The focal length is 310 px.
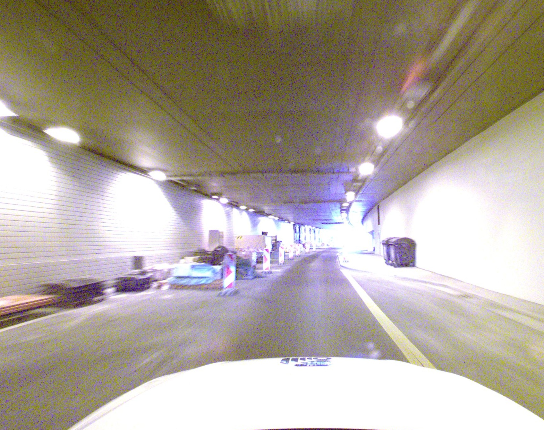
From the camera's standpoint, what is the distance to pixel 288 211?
32.2 m

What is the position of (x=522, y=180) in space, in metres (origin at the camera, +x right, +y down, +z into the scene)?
(5.66, -0.78, 6.57)

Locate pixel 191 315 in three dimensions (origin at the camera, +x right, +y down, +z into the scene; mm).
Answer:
(-1676, 2090, 6601)

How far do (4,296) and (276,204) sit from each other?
19.1 m

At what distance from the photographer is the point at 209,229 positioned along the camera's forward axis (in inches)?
801

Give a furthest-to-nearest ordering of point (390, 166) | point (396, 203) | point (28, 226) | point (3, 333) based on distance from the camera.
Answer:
point (396, 203), point (390, 166), point (28, 226), point (3, 333)

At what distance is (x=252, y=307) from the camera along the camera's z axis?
23.5 feet

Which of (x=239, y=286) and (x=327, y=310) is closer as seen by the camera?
(x=327, y=310)

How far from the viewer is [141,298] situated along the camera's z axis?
28.5ft

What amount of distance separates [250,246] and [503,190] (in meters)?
15.9

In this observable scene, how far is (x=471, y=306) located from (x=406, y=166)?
716cm

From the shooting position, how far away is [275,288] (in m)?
9.82

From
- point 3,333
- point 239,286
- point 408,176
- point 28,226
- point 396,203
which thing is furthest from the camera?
point 396,203

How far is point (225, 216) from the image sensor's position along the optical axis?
2341 cm

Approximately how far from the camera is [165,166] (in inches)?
501

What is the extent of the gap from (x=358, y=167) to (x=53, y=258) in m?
10.5

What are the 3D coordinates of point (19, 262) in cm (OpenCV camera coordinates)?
(-595, 116, 797)

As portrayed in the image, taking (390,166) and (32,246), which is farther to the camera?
(390,166)

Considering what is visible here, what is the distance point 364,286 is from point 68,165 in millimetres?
9579

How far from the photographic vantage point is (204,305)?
24.5 ft

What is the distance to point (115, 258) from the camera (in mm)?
11317

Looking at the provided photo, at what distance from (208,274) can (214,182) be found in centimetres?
656

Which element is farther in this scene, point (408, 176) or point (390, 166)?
point (408, 176)
